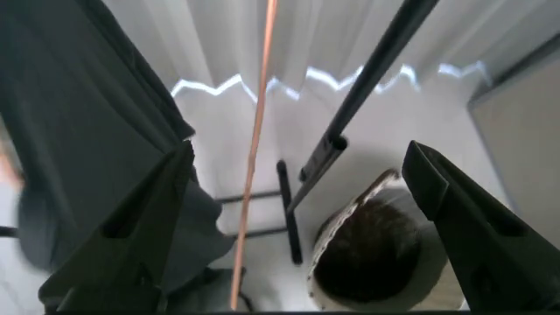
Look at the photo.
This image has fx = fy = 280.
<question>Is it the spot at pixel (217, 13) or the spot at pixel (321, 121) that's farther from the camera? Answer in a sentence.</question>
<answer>My answer is the spot at pixel (321, 121).</answer>
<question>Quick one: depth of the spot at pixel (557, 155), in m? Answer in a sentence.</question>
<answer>The depth is 1.01 m.</answer>
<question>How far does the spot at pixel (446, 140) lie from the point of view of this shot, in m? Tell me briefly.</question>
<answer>About 1.26 m.</answer>
